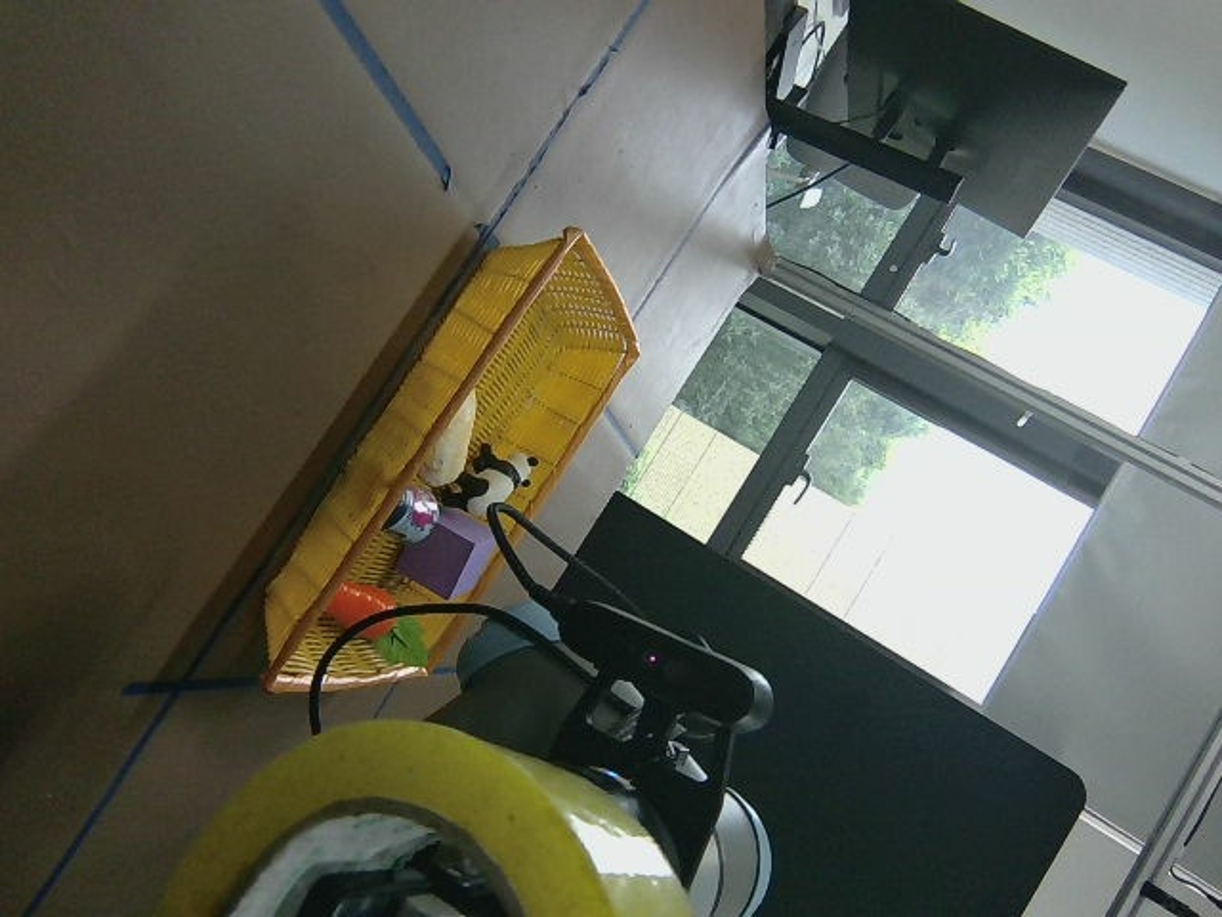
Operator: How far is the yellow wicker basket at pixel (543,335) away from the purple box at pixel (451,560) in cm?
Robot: The actual distance between the yellow wicker basket at pixel (543,335) and the purple box at pixel (451,560) is close to 22.3 centimeters.
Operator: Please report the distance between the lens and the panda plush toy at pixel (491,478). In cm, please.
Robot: The distance from the camera to the panda plush toy at pixel (491,478) is 81.2 centimeters.
